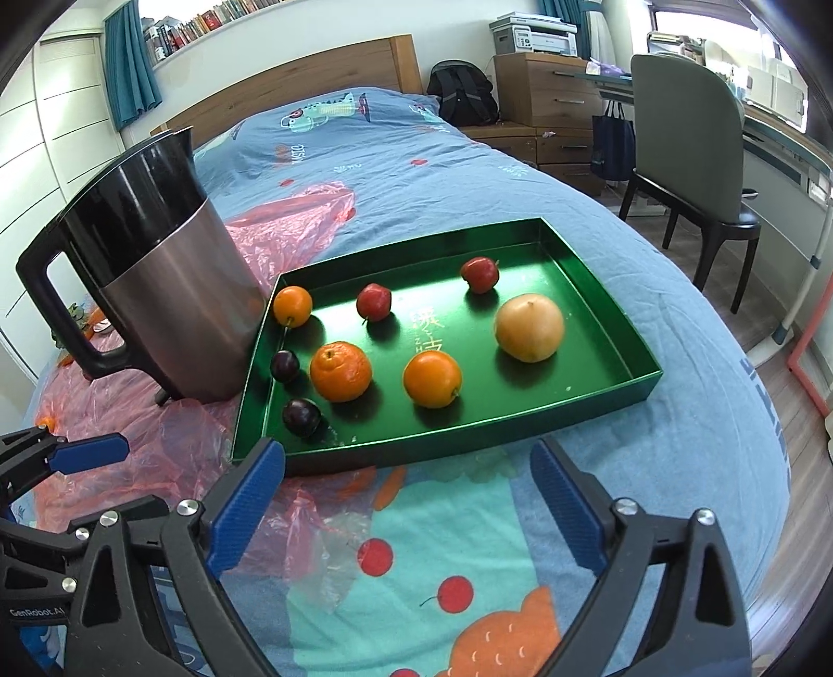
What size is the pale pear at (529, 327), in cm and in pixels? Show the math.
Physical size ≈ 4.9 cm
Edge pixels: (529, 293), (529, 363)
Size in pixels = 363 − 293 = 70 px
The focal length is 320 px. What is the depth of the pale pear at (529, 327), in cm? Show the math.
Distance from the camera = focal length × physical size ÷ size in pixels = 320 × 4.9 ÷ 70 = 22.4 cm
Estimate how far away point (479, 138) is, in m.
1.276
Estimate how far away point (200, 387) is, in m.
0.250
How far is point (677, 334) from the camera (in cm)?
19.9
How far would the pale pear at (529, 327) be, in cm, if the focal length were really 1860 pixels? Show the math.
Distance from the camera = focal length × physical size ÷ size in pixels = 1860 × 4.9 ÷ 70 = 130.2 cm
